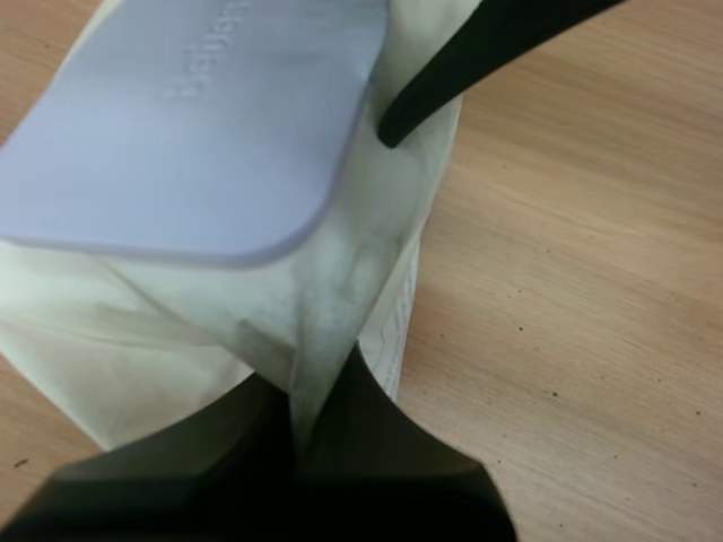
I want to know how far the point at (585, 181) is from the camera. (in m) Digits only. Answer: 0.193
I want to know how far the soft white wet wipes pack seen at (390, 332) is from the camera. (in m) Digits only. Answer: 0.160
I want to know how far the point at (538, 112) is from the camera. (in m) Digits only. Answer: 0.206
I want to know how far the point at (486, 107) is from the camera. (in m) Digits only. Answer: 0.204
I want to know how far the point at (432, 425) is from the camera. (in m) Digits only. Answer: 0.149
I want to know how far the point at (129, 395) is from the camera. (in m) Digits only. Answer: 0.143
